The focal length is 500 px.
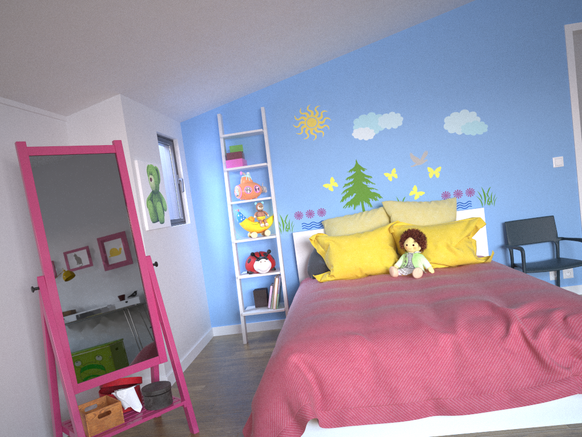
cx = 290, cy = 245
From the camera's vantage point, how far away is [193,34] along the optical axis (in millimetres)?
2590

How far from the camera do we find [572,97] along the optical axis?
3.95m

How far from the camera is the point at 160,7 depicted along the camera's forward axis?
2.19 m

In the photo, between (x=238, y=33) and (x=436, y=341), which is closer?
(x=436, y=341)

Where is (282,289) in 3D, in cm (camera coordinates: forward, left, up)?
(430, 8, -37)

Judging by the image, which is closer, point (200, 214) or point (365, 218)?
point (365, 218)

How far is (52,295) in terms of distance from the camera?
7.27 feet

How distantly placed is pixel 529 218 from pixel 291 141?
2.03m

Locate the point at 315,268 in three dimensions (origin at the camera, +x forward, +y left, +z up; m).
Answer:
(3.85, -0.19, -0.17)

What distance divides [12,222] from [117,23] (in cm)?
107

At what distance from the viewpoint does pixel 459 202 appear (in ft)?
13.5

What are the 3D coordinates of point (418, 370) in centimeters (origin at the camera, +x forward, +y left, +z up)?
(208, -52, -51)

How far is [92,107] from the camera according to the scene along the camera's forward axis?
305cm

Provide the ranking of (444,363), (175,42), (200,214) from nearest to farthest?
(444,363), (175,42), (200,214)

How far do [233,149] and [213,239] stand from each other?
795 mm

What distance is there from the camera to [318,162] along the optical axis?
417cm

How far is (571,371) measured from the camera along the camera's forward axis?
1.98 m

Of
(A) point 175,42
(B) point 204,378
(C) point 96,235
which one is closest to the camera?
(C) point 96,235

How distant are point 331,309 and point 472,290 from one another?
75cm

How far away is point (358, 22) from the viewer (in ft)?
11.2

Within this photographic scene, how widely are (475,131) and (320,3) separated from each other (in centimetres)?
184

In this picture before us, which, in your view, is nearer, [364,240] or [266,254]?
[364,240]

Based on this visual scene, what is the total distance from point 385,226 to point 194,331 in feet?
5.44
